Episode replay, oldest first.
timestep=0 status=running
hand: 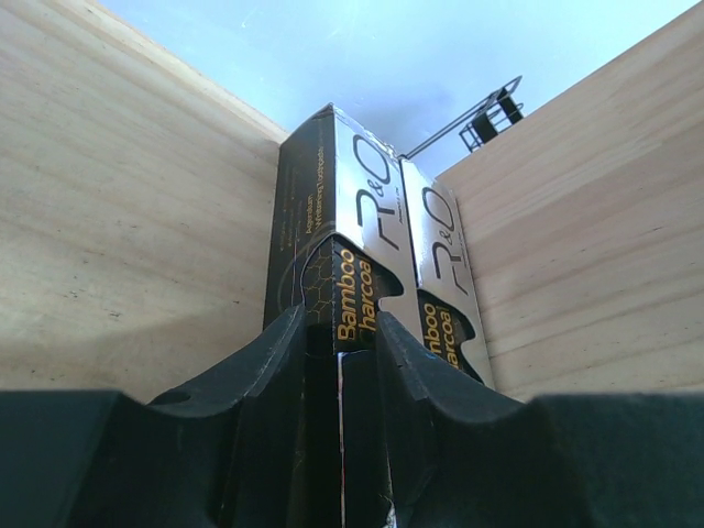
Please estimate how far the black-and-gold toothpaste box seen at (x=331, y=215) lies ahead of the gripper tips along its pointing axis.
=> 3.9 centimeters
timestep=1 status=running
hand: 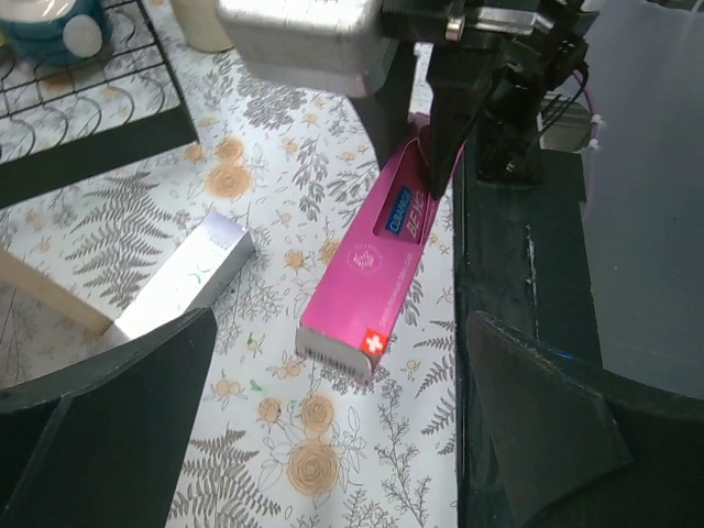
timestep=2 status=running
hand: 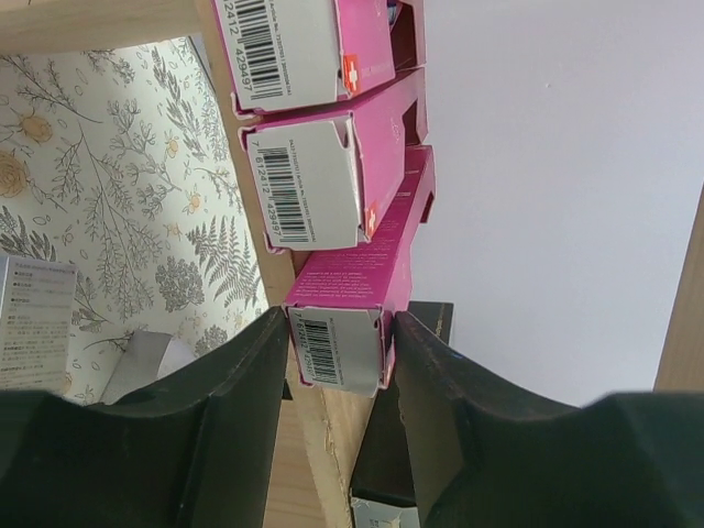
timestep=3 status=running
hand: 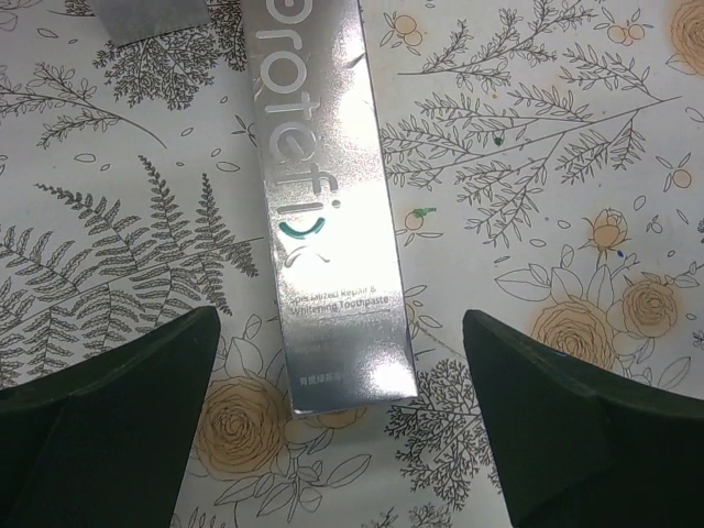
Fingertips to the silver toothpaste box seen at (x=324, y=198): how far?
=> 4.2 centimeters
